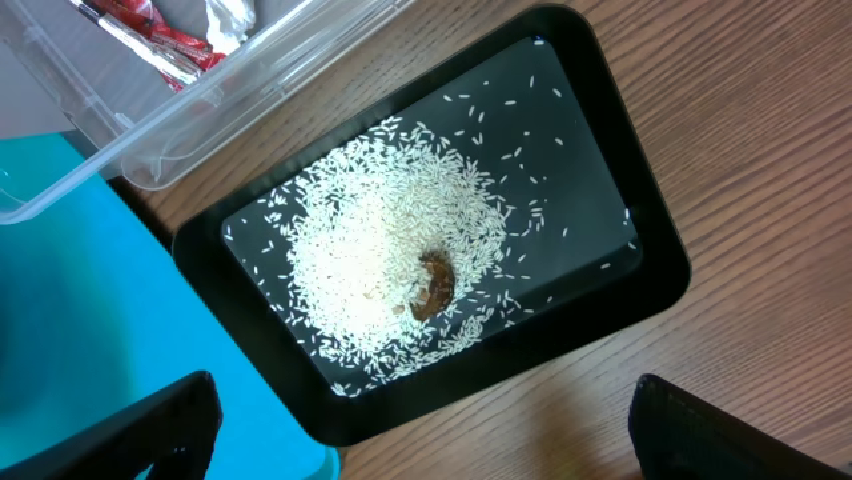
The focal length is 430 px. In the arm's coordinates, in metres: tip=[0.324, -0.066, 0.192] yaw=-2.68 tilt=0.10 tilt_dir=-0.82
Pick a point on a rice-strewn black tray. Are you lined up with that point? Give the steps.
Rice-strewn black tray: pixel (602, 272)
Going straight down, the gripper lands at: (433, 195)
Offset right in the picture ≈ 0.115 m
Offset up in the picture ≈ -0.052 m
Picture right, in the arm's axes = (cos(yaw), sin(yaw)) = (cos(-2.68), sin(-2.68)) = (-0.895, -0.445)
Picture up, in the arm's axes = (-sin(yaw), cos(yaw)) = (0.445, -0.895)
Move = offset right × picture right + offset up × picture up = 0.115 × (-0.895, -0.445) + (-0.052) × (0.445, -0.895) = (-0.126, -0.005) m
Goal = tip + move = (0.324, -0.066) + (-0.126, -0.005) = (0.198, -0.071) m
Distance to move = √((-0.126)² + (-0.005)²) = 0.126 m
Lined up (within 0.02 m)? 0.126 ≥ 0.02, so no
